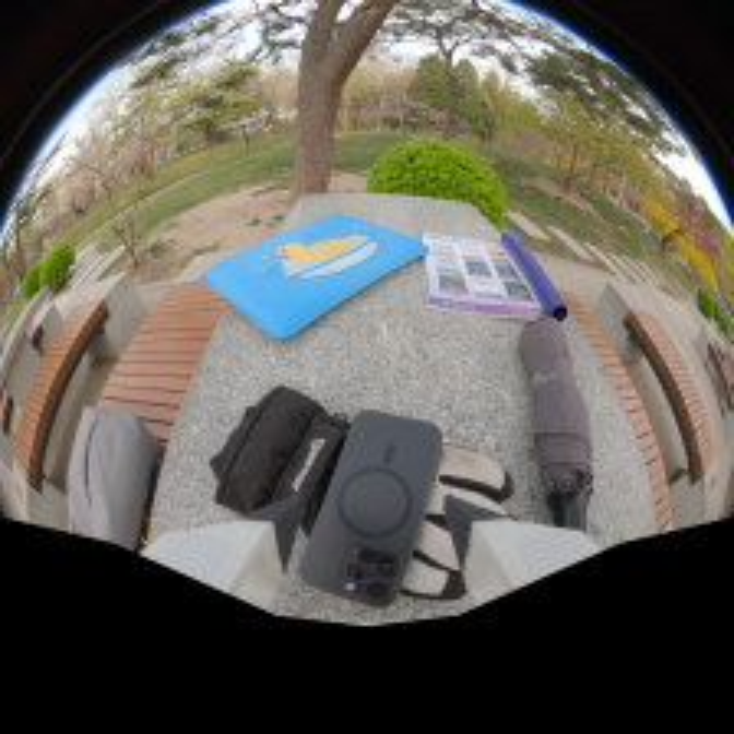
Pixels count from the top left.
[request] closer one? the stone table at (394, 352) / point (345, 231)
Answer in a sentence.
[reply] I'd say the stone table at (394, 352).
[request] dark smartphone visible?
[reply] Yes
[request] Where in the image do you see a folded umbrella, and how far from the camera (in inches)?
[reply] (555, 411), 8.8 inches
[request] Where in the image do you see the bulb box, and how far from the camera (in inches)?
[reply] I don't see the bulb box anywhere in the frame.
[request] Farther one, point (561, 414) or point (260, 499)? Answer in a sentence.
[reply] Point (561, 414) is farther.
